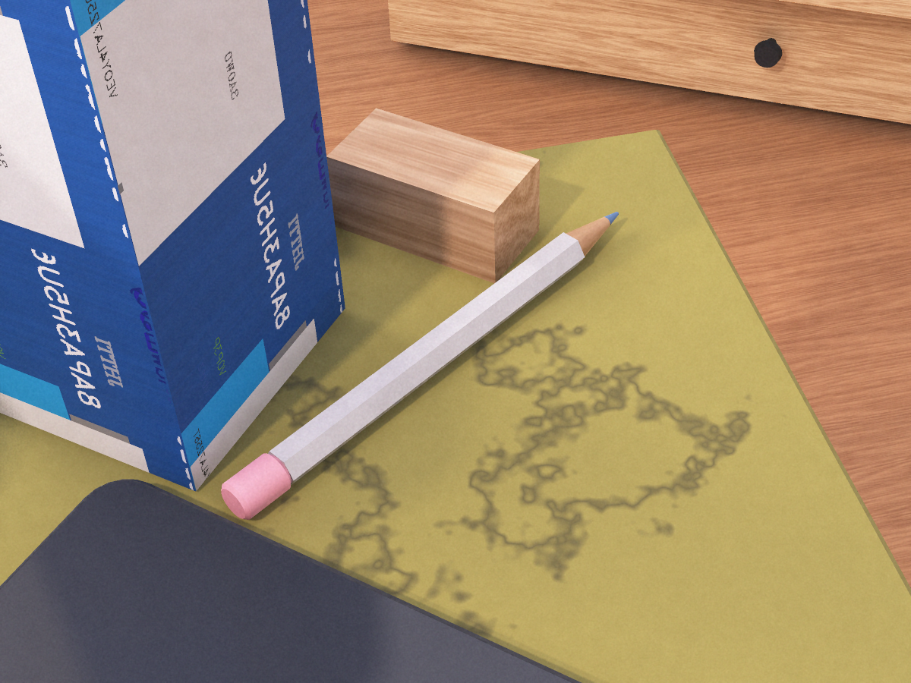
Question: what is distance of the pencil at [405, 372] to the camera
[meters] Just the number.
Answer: 0.360

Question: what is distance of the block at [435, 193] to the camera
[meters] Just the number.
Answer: 0.386

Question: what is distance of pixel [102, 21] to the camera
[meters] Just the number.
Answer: 0.260

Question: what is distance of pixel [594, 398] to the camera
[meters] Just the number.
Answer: 0.364

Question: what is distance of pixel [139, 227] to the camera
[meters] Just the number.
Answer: 0.290

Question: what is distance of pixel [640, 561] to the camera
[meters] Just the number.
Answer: 0.326

